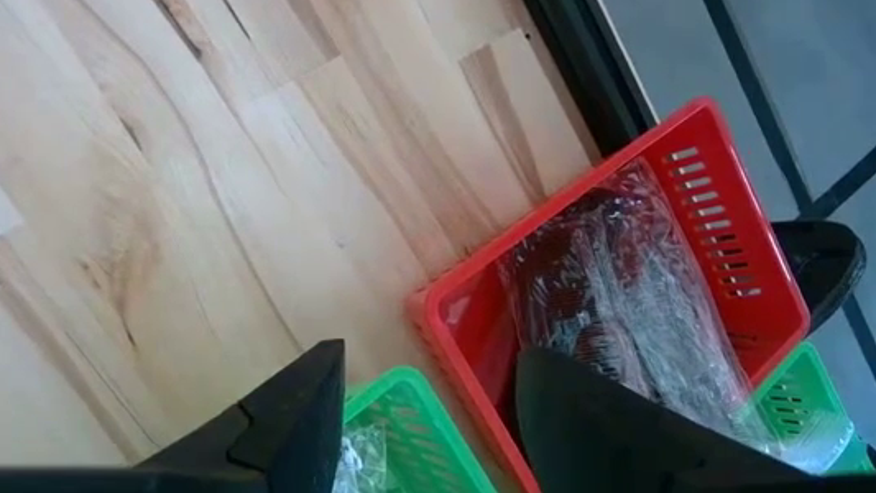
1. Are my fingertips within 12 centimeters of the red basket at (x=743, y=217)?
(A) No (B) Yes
A
